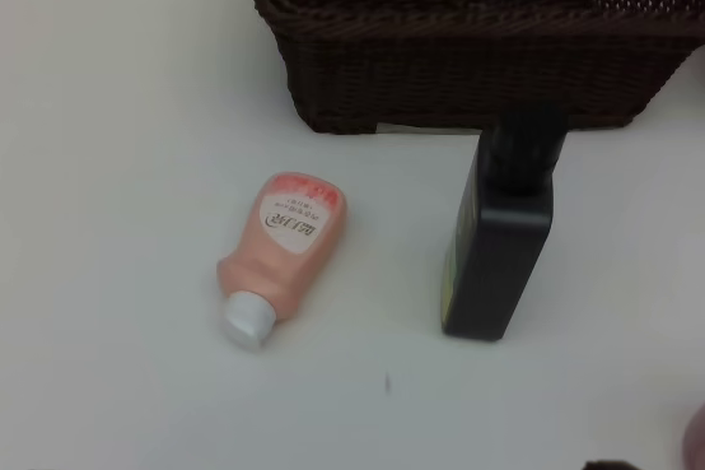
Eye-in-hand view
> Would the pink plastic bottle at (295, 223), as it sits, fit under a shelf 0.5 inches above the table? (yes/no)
No
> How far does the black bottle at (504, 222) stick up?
5.6 inches
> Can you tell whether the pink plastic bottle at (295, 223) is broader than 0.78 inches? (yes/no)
Yes
